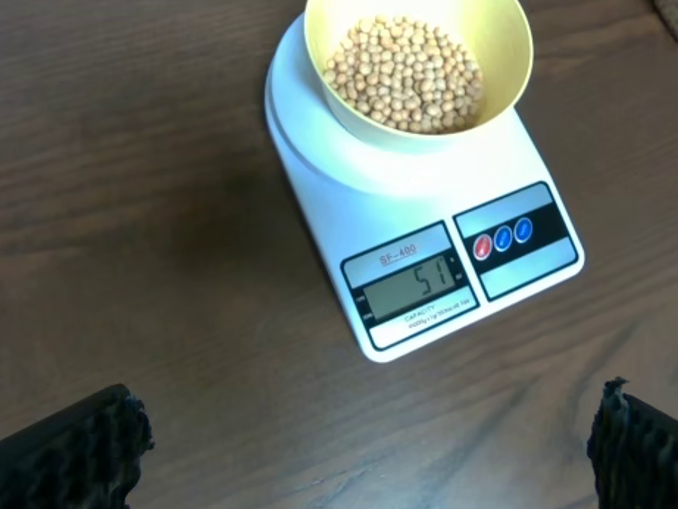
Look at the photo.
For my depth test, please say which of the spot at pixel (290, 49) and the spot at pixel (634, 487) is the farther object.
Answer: spot at pixel (290, 49)
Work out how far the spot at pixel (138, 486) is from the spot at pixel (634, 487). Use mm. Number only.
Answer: 245
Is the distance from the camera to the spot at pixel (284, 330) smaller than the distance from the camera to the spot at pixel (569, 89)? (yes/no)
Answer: yes
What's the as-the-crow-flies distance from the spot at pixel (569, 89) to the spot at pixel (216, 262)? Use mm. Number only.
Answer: 273
